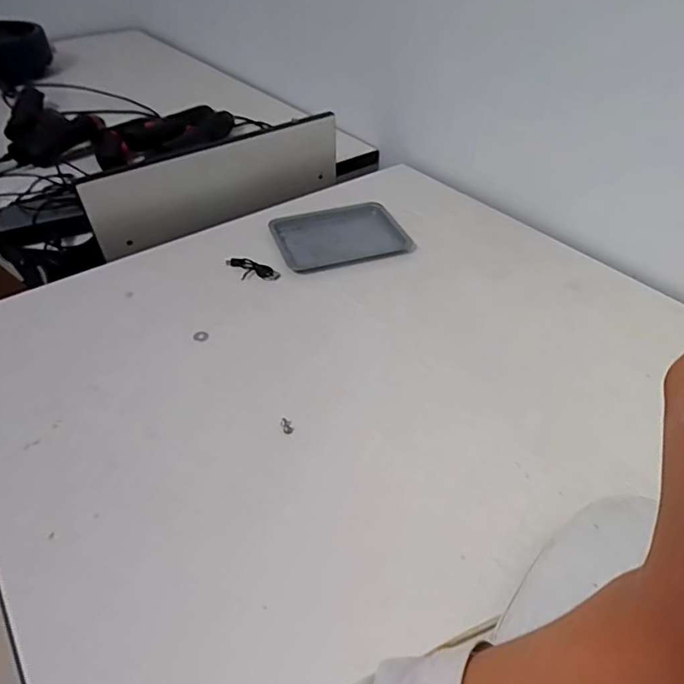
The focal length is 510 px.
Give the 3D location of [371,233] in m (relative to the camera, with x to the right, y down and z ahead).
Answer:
(0.041, -0.147, 0.685)

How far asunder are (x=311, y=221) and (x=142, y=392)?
0.358 meters

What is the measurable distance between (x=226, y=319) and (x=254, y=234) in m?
0.156

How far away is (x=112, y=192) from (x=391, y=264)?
1.165ft

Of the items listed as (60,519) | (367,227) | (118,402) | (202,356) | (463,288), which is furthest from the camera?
(367,227)

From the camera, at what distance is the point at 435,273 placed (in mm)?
613

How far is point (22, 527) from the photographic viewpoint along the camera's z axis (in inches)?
14.66

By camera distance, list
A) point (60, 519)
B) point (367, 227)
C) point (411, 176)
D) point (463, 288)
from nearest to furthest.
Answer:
1. point (60, 519)
2. point (463, 288)
3. point (367, 227)
4. point (411, 176)

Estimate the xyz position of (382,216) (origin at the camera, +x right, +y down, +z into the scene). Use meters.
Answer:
(0.058, -0.176, 0.712)

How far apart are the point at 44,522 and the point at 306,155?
2.028ft

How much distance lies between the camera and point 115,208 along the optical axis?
0.651 metres

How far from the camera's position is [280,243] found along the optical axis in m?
0.666

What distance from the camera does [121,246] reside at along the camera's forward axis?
2.263 ft

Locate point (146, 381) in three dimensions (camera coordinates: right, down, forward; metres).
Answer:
(-0.182, 0.036, 0.480)

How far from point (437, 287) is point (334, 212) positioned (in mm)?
221

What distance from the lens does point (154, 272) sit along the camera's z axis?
62.1cm

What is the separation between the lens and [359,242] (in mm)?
672

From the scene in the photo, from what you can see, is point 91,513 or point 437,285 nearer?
point 91,513

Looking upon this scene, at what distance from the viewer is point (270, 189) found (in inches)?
31.27

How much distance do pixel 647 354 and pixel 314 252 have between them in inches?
15.55

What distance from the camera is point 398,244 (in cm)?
66.1

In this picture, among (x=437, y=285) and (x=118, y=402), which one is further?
(x=437, y=285)
